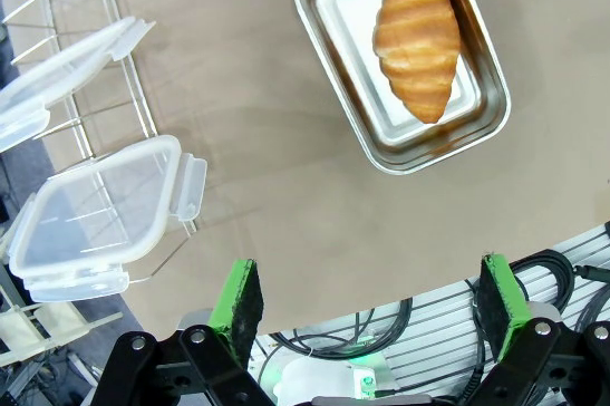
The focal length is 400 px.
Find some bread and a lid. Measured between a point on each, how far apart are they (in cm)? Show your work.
Bread: at (417, 39), depth: about 31.1 cm
Lid: at (36, 84), depth: about 34.2 cm
Gap across the image: about 40.1 cm
Depth gap = 34.2 - 31.1 = 3.1 cm
Distance = sqrt(gap across the image^2 + depth gap^2) = sqrt(40.1^2 + 3.1^2) = 40.2 cm
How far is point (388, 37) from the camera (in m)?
0.317
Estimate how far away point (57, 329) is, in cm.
132.8
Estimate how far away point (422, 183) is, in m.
0.390
